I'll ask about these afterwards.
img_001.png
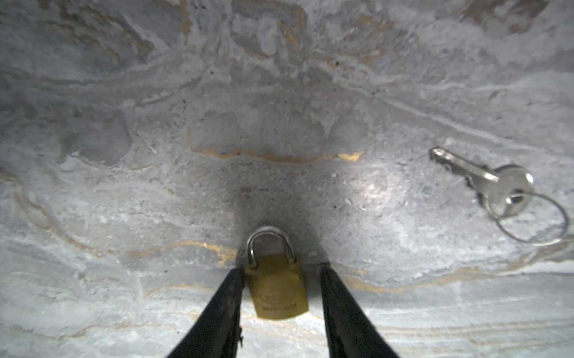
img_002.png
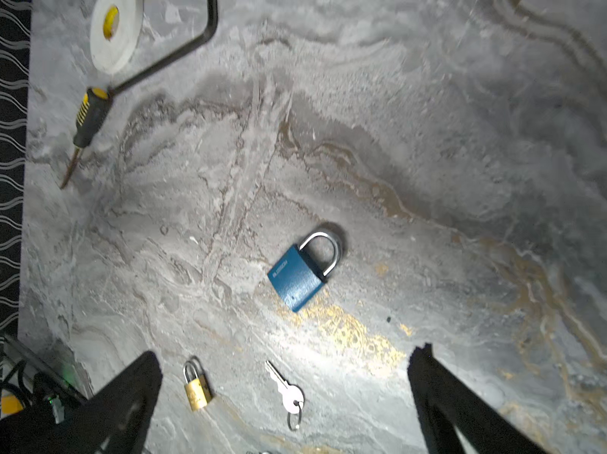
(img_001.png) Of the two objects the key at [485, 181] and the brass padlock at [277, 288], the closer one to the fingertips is the brass padlock.
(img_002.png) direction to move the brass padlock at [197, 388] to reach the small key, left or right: right
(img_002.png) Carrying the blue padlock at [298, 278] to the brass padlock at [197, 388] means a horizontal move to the left in the frame.
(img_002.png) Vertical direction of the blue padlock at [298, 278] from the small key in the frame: up
